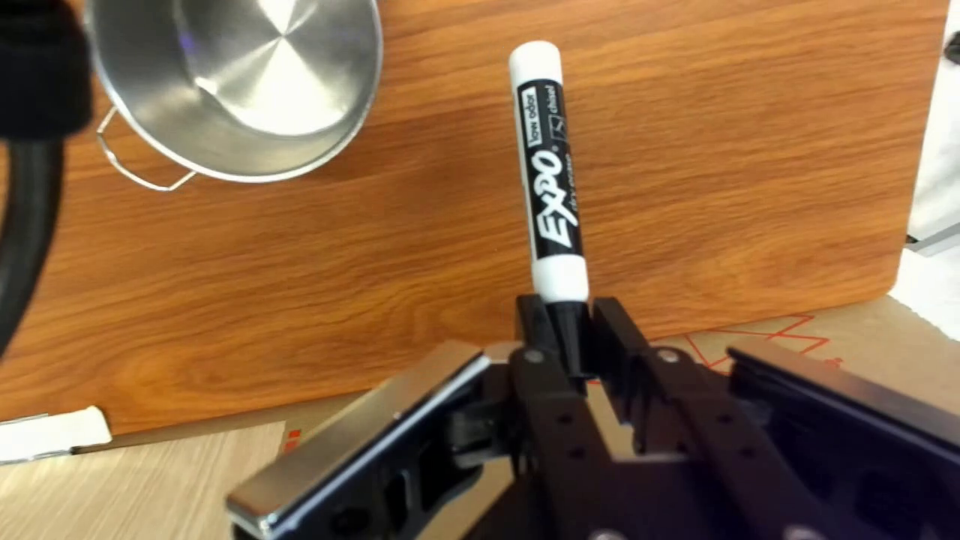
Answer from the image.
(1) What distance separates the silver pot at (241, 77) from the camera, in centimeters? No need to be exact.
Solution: The depth is 24 cm.
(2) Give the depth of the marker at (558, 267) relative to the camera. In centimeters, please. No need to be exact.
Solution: I'd estimate 17 cm.
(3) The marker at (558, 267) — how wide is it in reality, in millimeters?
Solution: It's about 16 mm across.
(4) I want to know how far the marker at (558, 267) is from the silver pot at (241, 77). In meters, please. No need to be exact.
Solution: Looks like 0.17 m.
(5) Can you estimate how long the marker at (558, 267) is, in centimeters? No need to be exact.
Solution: Probably 11 cm.
